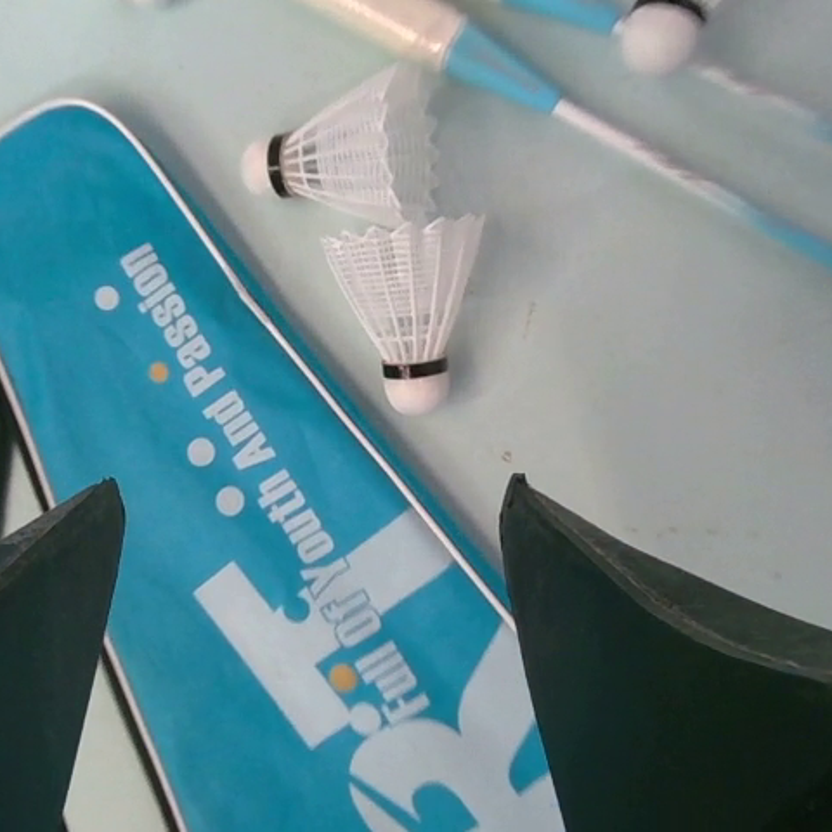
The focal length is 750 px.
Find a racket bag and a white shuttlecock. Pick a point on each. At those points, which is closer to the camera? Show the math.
Racket bag: at (312, 649), depth: about 31.1 cm
White shuttlecock: at (404, 267), depth: about 27.4 cm
Depths: 27.4 < 31.1
Answer: white shuttlecock
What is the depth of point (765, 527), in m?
0.293
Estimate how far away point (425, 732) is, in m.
0.302
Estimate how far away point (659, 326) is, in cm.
30.1
